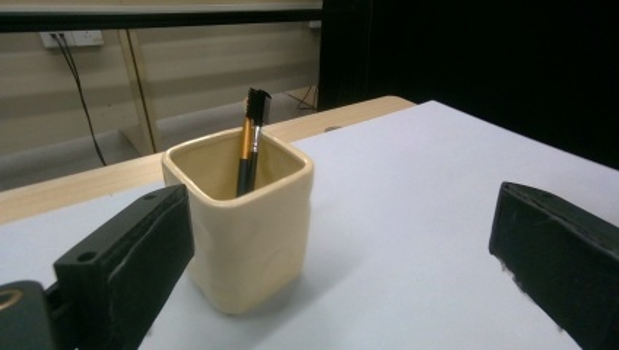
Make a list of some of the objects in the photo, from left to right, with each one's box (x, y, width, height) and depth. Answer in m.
- white power outlet: [39, 31, 65, 17], 1.073 m
- beige ceramic cup: [162, 128, 152, 186], 0.196 m
- makeup brush: [237, 98, 14, 99], 0.241 m
- makeup brush: [248, 89, 24, 102], 0.244 m

